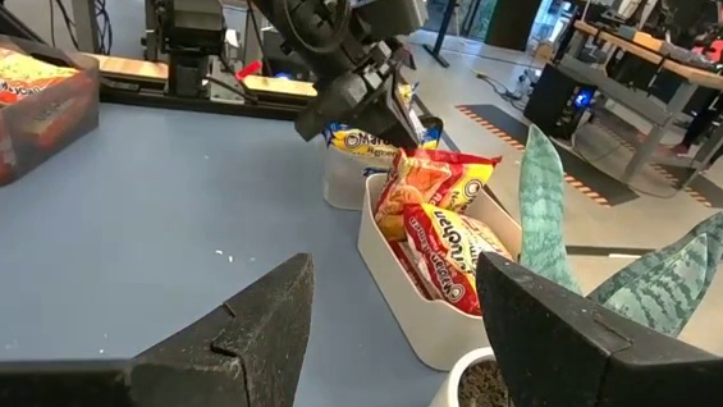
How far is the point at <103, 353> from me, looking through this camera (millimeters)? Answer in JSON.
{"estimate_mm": 302}
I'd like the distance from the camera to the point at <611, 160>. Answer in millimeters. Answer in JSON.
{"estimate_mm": 2840}
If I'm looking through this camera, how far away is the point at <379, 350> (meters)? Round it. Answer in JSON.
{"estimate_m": 0.36}
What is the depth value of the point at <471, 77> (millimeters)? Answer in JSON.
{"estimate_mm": 3858}
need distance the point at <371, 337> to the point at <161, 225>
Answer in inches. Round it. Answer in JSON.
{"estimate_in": 9}
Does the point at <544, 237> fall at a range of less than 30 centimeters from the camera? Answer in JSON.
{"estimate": true}
